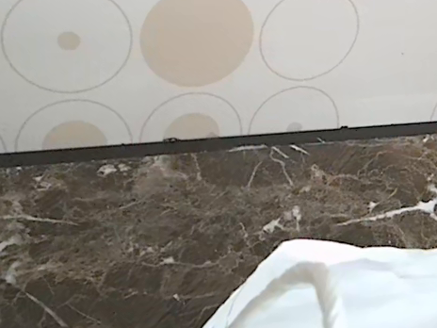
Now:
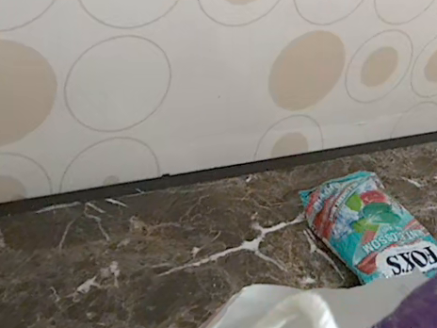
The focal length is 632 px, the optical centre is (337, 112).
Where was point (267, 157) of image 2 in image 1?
out of view
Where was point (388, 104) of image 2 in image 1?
out of view
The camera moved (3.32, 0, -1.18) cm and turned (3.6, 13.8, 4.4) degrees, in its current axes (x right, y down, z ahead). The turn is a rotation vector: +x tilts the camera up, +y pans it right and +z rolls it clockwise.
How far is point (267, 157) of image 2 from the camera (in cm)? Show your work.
Same point in image 1: out of view, so can't triangulate
Depth ≈ 79.6 cm
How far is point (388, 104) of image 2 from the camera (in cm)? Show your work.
Same point in image 1: out of view, so can't triangulate
Depth ≈ 87.4 cm
